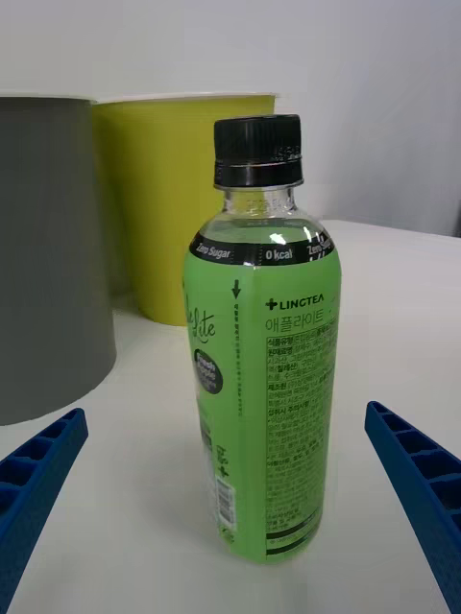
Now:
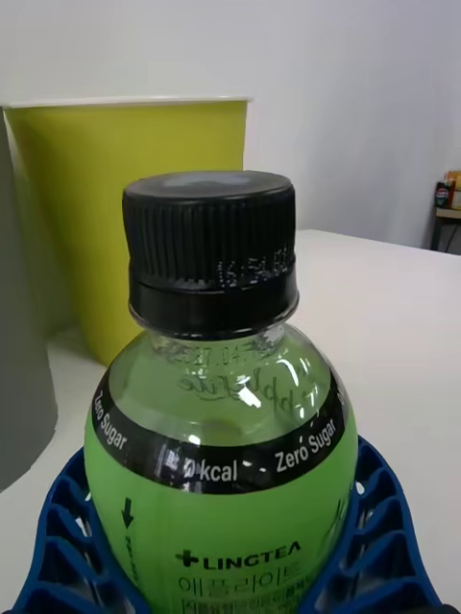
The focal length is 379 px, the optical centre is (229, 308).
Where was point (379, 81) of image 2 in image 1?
[402, 76]
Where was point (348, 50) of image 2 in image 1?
[370, 49]
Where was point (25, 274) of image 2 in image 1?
[103, 231]
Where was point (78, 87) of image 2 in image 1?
[135, 90]
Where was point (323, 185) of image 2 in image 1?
[347, 175]
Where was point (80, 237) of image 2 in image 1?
[141, 207]
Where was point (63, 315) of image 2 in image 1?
[119, 283]
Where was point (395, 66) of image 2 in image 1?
[417, 62]
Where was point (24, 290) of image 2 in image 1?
[103, 243]
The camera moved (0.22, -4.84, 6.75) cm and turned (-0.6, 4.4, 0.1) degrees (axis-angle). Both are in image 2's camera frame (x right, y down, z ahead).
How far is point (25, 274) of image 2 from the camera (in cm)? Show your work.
Same point in image 1: (103, 231)
Lens distortion: small
With the camera's turn undone = (103, 231) rotated by (0.6, -4.4, -0.1) degrees = (69, 225)
Parallax in y = 225 − 274 = -49 px
Pixels from centre = 225 − 308 = -83 px
Depth = (focal length × move down − pixels from centre × move ahead) / parallax = (379 × (-4.84) − (-83) × 6.75) / (-49) = (-1834.36 − (-560.25)) / (-49) = -1274.11 / (-49) = 26.0 cm
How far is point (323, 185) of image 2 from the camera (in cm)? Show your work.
Same point in image 1: (347, 175)
Lens distortion: small
With the camera's turn undone = (347, 175) rotated by (0.6, -4.4, -0.1) degrees = (316, 173)
Parallax in y = 173 − 185 = -12 px
Pixels from centre = 173 − 308 = -135 px
Depth = (focal length × move down − pixels from centre × move ahead) / parallax = (379 × (-4.84) − (-135) × 6.75) / (-12) = (-1834.36 − (-911.25)) / (-12) = -923.11 / (-12) = 76.9 cm
